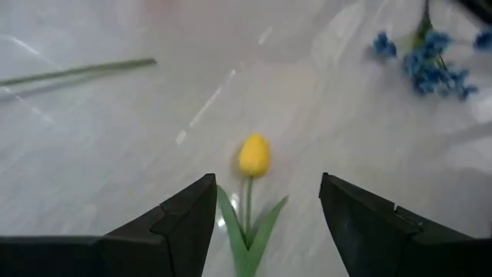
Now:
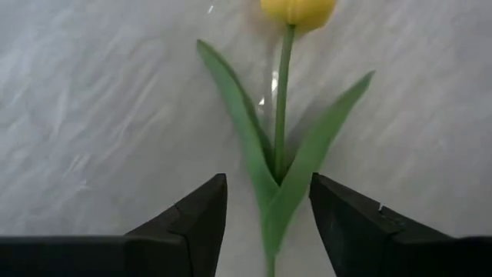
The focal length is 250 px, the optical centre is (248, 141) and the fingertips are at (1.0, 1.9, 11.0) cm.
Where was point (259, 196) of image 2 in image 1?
[235, 257]
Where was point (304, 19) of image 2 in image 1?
[257, 174]
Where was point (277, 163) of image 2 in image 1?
[246, 241]
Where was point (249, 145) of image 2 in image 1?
[232, 231]
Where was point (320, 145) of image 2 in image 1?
[267, 232]
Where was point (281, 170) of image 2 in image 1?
[249, 242]
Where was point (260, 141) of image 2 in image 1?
[239, 227]
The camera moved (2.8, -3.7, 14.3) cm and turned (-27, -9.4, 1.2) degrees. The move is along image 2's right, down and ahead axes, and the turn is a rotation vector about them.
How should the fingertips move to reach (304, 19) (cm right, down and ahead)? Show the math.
Same point in image 1: (257, 174)
Lens distortion: small, but the point shifts too little to triangulate reliably
Estimated depth ≈ 11.6 cm
Right of the camera = (x - centre x) · depth / focal length = (304 - 248) · 11.6 / 250 = 2.6 cm
Down from the camera = (y - centre y) · depth / focal length = (19 - 141) · 11.6 / 250 = -5.7 cm
Offset = (right, down, depth) - fingertips = (2.6, -5.7, 11.6) - (1.0, 1.9, 11.0) = (1.6, -7.6, 0.6) cm
Would the fingertips close on that exact spot? no
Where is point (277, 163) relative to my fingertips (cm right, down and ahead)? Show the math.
Same point in image 1: (246, 241)
Lens distortion: small
Corrected for the turn = (246, 241) rotated by (27, 9.4, -1.2) degrees = (288, 118)
Disparity in y = 118 - 163 = -45 px
Pixels from centre = 118 - 141 = -23 px
Depth = (focal length · move down - pixels from centre · move ahead) / disparity = (250 · (-3.7) - (-23) · 14.3) / (-45) = (-925 - (-328.9)) / (-45) = -596.1 / (-45) = 13.2 cm
Right of the camera = (x - centre x) · depth / focal length = (277 - 248) · 13.2 / 250 = 1.5 cm
Down from the camera = (y - centre y) · depth / focal length = (163 - 141) · 13.2 / 250 = 1.2 cm
Offset = (right, down, depth) - fingertips = (1.5, 1.2, 13.2) - (1.0, 1.9, 11.0) = (0.5, -0.7, 2.2) cm
Would the fingertips close on that exact spot? no
